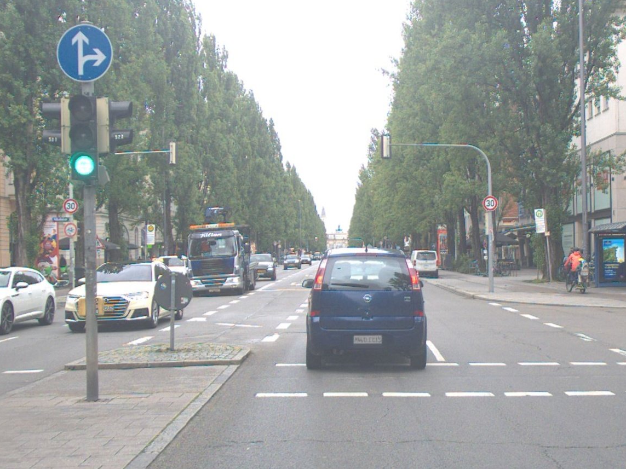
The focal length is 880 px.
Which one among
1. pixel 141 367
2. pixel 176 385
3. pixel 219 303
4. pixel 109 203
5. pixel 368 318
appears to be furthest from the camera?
pixel 109 203

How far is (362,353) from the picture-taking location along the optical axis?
11350 mm

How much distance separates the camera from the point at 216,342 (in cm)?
1633

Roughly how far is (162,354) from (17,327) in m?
7.75

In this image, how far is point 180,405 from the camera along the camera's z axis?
9.24 m

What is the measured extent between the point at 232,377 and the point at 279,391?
4.18 ft

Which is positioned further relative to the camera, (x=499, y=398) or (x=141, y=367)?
(x=141, y=367)

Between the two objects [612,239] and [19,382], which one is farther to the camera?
[612,239]

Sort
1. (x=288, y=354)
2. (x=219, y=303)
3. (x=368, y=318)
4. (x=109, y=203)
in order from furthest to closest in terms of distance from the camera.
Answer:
(x=109, y=203), (x=219, y=303), (x=288, y=354), (x=368, y=318)

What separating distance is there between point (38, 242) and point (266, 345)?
3217 centimetres

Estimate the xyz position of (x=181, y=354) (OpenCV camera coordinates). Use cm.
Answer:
(-201, 175, 1370)

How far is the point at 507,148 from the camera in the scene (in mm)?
45320

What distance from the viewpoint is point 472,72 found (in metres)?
42.5

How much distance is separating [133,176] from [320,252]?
46457mm

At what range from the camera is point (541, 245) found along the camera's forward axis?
44.0 m

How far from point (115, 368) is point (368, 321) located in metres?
3.78

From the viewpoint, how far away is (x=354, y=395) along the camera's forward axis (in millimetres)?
9999

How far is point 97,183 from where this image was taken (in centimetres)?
5489

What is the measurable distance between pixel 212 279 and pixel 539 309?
15.1 m

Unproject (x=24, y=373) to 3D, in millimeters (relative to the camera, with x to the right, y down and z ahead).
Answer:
(-4118, 1895, 12898)

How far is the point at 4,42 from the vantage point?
43744mm

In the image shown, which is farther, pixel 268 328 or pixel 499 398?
pixel 268 328

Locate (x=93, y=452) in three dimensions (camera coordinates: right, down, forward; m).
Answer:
(-1.73, 1.64, 7.08)
